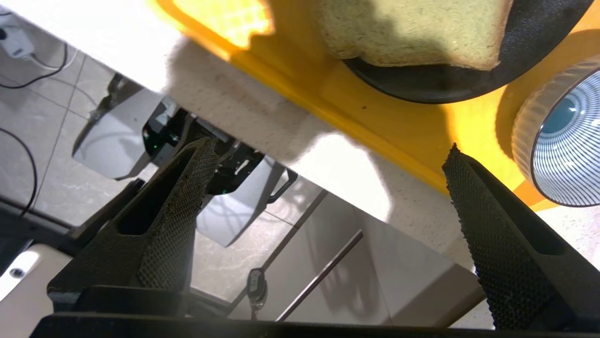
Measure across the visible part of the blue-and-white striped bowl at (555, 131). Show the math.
True size ≈ 9.8 cm
Edges: (555, 75), (555, 202)
Size in pixels = 202 - 75 = 127 px
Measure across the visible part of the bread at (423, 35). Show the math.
True size ≈ 12.8 cm
Edges: (322, 35), (503, 35)
Size in pixels = 503 - 322 = 181 px
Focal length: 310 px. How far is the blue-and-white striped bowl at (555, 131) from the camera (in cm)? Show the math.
Depth = focal length × true size / size in pixels = 310 × 9.8 / 127 = 23.9 cm
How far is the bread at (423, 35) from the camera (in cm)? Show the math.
Depth = focal length × true size / size in pixels = 310 × 12.8 / 181 = 21.9 cm
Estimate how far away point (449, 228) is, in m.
0.327
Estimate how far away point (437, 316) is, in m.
0.501
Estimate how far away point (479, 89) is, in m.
0.230
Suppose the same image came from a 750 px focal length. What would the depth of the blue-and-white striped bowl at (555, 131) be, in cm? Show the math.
Depth = focal length × true size / size in pixels = 750 × 9.8 / 127 = 57.9 cm
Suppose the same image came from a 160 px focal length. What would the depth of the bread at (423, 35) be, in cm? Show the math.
Depth = focal length × true size / size in pixels = 160 × 12.8 / 181 = 11.3 cm
